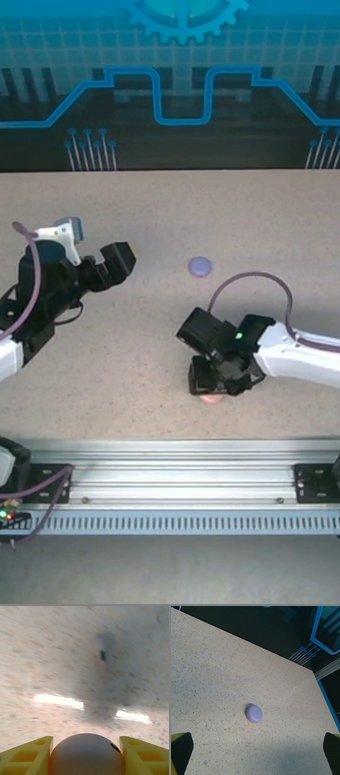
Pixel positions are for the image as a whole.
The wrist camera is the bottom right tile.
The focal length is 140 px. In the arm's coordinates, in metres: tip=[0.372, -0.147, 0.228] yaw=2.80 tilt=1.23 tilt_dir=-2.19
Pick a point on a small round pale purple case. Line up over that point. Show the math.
Small round pale purple case: at (254, 713)
Spot straight below the gripper: (180, 772)
Error right in the picture: about 0.132 m
Error up in the picture: about 0.147 m
Picture right, in the arm's axes = (cos(yaw), sin(yaw)) = (cos(2.80), sin(2.80)) = (-0.942, 0.335)
Picture up, in the arm's axes = (-sin(yaw), cos(yaw)) = (-0.335, -0.942)
Move = error right * picture right + error up * picture up = 0.132 * (-0.942, 0.335) + 0.147 * (-0.335, -0.942) = (-0.174, -0.094) m
Goal = tip + move = (0.372, -0.147) + (-0.174, -0.094) = (0.198, -0.241) m
Length of the move = sqrt((-0.174)^2 + (-0.094)^2) = 0.198 m
Lined up before the move (within 0.02 m)? 0.198 >= 0.02, so no
